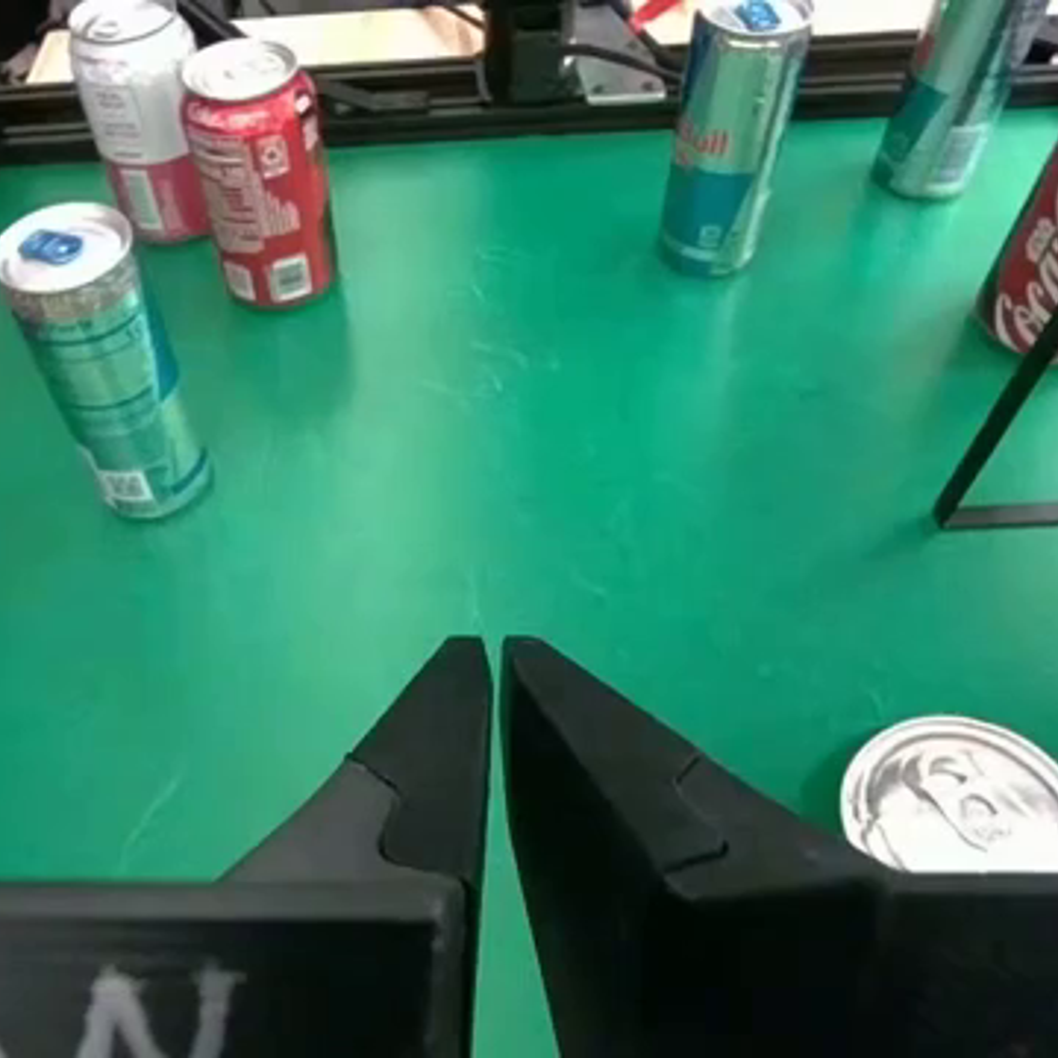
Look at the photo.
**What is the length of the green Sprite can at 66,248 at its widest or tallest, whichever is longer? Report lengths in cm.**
13.8 centimeters

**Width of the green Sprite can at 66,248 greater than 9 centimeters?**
No

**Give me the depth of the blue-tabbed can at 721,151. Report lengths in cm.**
46.2 centimeters

